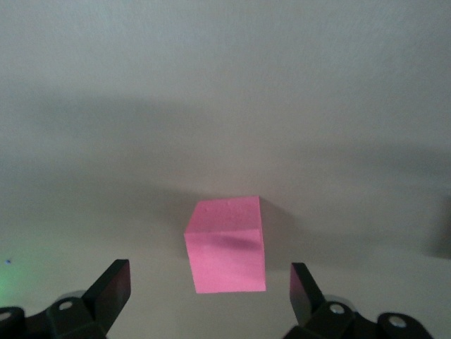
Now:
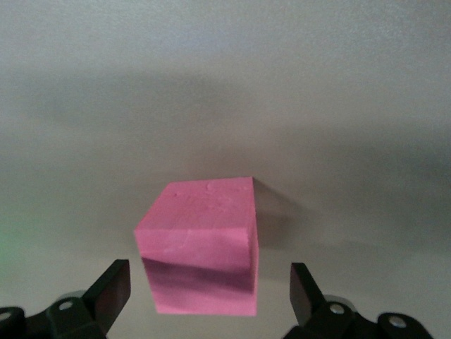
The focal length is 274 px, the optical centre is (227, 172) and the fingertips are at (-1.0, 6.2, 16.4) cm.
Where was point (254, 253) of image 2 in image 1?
[262, 248]
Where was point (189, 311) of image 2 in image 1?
[219, 290]
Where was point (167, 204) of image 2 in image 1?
[201, 216]
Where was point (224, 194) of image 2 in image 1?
[240, 208]
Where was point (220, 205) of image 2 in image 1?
[239, 216]
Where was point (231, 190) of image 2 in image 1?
[245, 205]
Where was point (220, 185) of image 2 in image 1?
[237, 202]
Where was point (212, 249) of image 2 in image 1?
[236, 244]
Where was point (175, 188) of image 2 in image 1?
[204, 205]
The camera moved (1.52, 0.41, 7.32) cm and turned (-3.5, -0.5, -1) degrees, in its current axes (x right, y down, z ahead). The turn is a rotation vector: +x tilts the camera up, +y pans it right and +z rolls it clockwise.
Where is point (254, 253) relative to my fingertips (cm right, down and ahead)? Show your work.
In image 1: (262, 248)
Lens distortion: small
Corrected for the turn = (262, 248) rotated by (3.5, 0.5, 1) degrees = (263, 231)
Parallax in y = 231 − 253 = -22 px
Pixels from centre = 231 − 172 = 59 px
Depth = (focal length × move down − pixels from centre × move ahead) / parallax = (274 × 0.41 − 59 × 7.32) / (-22) = (112.34 − 431.88) / (-22) = -319.54 / (-22) = 14.5 cm
Right of the camera = (x − centre x) × depth / focal length = (254 − 227) × 14.5 / 274 = 1.4 cm
Down from the camera = (y − centre y) × depth / focal length = (253 − 172) × 14.5 / 274 = 4.3 cm
From the fingertips = (right, down, depth) − fingertips = (1.4, 4.3, 14.5) − (-1.0, 6.2, 16.4) = (2.4, -1.9, -1.9) cm
Is that point where the fingertips would close? no
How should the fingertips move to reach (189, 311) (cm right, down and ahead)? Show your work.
In image 1: (219, 290)
Lens distortion: small
Corrected for the turn = (219, 290) rotated by (3.5, 0.5, 1) degrees = (220, 270)
Parallax in y = 270 − 311 = -41 px
Pixels from centre = 270 − 172 = 98 px
Depth = (focal length × move down − pixels from centre × move ahead) / parallax = (274 × 0.41 − 98 × 7.32) / (-41) = (112.34 − 717.36) / (-41) = -605.02 / (-41) = 14.8 cm
Right of the camera = (x − centre x) × depth / focal length = (189 − 227) × 14.8 / 274 = -2.1 cm
Down from the camera = (y − centre y) × depth / focal length = (311 − 172) × 14.8 / 274 = 7.5 cm
From the fingertips = (right, down, depth) − fingertips = (-2.1, 7.5, 14.8) − (-1.0, 6.2, 16.4) = (-1.1, 1.3, -1.6) cm
Is that point where the fingertips would close? maybe
